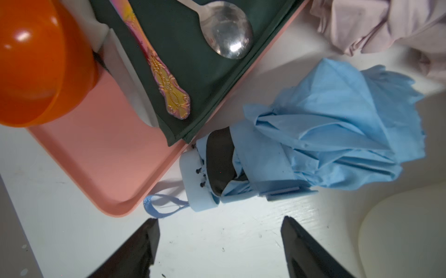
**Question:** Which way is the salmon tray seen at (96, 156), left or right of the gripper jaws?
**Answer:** left

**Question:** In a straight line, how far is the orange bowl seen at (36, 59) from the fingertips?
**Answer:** 21.9 centimeters

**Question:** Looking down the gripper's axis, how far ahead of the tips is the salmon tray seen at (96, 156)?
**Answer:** 9.3 centimeters

